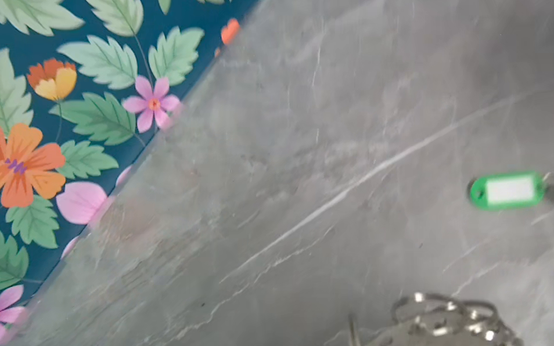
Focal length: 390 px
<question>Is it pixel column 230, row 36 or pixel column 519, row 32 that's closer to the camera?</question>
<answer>Looks like pixel column 519, row 32.</answer>
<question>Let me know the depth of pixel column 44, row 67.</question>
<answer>I'd say 42.3 centimeters.</answer>
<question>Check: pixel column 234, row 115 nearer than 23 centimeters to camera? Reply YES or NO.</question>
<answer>NO</answer>
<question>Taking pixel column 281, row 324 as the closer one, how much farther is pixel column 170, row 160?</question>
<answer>Pixel column 170, row 160 is 15.6 centimeters farther back.</answer>
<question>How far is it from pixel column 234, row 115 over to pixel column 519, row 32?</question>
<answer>Around 28.5 centimeters, point to point.</answer>
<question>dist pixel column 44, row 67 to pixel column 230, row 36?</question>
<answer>My estimate is 19.1 centimeters.</answer>
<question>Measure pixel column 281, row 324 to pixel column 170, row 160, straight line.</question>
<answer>That's roughly 22.2 centimeters.</answer>
